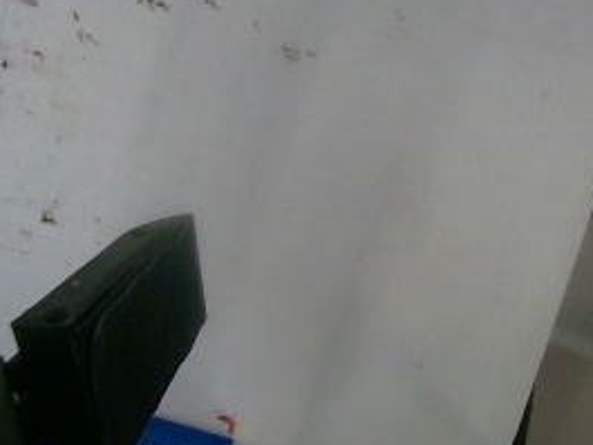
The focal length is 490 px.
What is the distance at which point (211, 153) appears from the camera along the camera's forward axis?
0.243 metres

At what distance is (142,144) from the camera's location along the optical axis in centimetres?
24.7

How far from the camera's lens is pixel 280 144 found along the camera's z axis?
23.8cm

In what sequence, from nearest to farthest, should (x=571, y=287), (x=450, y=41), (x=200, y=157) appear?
1. (x=450, y=41)
2. (x=200, y=157)
3. (x=571, y=287)

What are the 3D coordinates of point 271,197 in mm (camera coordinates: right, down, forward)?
(-11, -12, 242)

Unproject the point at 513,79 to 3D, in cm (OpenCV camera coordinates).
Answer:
(10.4, -6.9, 22.1)

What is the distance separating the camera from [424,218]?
233 mm

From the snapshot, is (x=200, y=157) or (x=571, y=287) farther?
(x=571, y=287)

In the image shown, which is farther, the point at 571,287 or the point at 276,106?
the point at 571,287

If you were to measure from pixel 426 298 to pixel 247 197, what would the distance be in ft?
0.333

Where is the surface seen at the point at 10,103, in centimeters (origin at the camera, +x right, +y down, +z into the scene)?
(-13.7, -5.7, 25.3)

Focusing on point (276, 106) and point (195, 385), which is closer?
point (276, 106)

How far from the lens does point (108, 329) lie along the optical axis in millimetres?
67

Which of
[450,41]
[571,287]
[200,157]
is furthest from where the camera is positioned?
[571,287]

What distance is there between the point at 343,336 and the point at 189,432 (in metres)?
0.094

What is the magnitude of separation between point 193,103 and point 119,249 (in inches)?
6.81

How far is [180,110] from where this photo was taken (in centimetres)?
24.3

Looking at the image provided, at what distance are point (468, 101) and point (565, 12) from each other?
0.062 metres

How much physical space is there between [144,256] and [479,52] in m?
0.201

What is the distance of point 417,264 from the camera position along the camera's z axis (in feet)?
0.774

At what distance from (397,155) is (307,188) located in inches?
1.83

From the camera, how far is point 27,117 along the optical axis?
253 mm

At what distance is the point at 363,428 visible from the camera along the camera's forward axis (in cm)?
24.8
